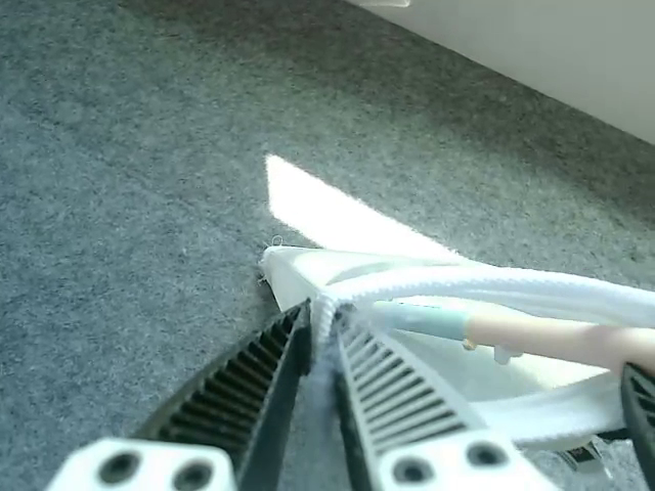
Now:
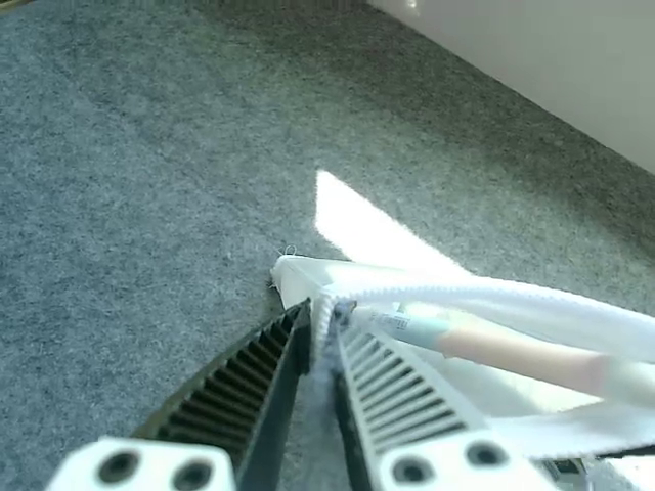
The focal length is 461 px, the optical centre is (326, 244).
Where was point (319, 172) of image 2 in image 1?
[268, 156]
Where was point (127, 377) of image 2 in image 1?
[94, 387]
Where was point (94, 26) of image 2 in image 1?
[15, 36]
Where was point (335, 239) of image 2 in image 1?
[291, 222]
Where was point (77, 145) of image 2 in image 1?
[12, 161]
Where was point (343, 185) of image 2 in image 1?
[293, 167]
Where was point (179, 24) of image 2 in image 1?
[105, 23]
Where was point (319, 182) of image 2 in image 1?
[269, 167]
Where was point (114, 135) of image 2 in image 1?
[50, 146]
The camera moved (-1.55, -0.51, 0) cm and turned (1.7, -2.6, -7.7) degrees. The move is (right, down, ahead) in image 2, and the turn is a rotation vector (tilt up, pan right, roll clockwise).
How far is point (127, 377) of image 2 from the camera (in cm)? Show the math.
Match in image 1: (94, 387)
Lens distortion: small
Corrected for the turn = (94, 387) rotated by (-1.7, 2.6, 7.7) degrees = (100, 368)
Parallax in x = 100 - 127 = -27 px
Pixels from centre = 100 - 326 = -226 px
Depth = (focal length × move right - pixels from centre × move ahead) / parallax = (461 × (-1.55) - (-226) × 0) / (-27) = (-714.55 - 0) / (-27) = -714.55 / (-27) = 26.5 cm
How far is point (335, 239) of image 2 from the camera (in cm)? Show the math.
Match in image 1: (291, 222)
Lens distortion: small
Corrected for the turn = (291, 222) rotated by (-1.7, 2.6, 7.7) degrees = (314, 233)
Parallax in x = 314 - 335 = -21 px
Pixels from centre = 314 - 326 = -12 px
Depth = (focal length × move right - pixels from centre × move ahead) / parallax = (461 × (-1.55) - (-12) × 0) / (-21) = (-714.55 - 0) / (-21) = -714.55 / (-21) = 34.0 cm
